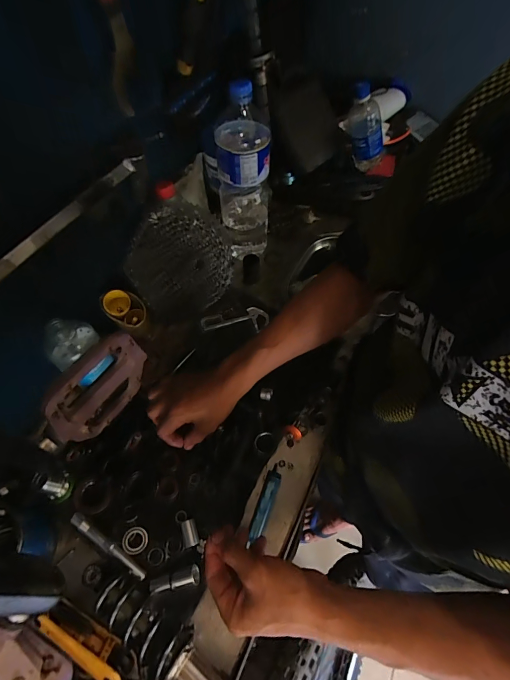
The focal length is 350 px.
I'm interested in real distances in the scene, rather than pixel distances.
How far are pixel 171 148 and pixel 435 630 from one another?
67.3cm

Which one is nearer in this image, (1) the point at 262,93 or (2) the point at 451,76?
(1) the point at 262,93

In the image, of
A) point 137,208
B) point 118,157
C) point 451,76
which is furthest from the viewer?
point 451,76

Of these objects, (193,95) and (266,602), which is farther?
(193,95)

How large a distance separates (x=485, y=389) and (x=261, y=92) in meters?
0.685

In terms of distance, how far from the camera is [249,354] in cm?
47.3

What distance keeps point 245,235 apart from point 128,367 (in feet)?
1.504

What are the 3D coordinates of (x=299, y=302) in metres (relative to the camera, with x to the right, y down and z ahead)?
(0.058, -0.049, 0.452)

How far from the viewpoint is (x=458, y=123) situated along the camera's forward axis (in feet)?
0.715

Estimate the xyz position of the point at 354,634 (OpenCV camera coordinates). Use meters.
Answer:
(0.085, 0.252, 0.295)

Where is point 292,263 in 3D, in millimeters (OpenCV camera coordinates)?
(79, -158, 717)

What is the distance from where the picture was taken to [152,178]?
567 millimetres

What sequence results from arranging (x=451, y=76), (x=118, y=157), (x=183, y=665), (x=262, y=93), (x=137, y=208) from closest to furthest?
(x=183, y=665)
(x=118, y=157)
(x=137, y=208)
(x=262, y=93)
(x=451, y=76)

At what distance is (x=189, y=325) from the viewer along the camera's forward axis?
2.107 feet

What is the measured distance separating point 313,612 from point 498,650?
14.8cm

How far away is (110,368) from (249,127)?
0.471 m

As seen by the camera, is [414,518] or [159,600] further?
[159,600]

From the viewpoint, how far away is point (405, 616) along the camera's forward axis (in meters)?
0.310

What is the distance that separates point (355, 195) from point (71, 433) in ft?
2.341

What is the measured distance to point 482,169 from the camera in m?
0.215

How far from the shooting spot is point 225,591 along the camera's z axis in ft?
1.145

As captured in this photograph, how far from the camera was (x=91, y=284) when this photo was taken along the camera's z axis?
557mm

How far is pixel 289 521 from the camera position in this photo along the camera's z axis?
48.1 centimetres
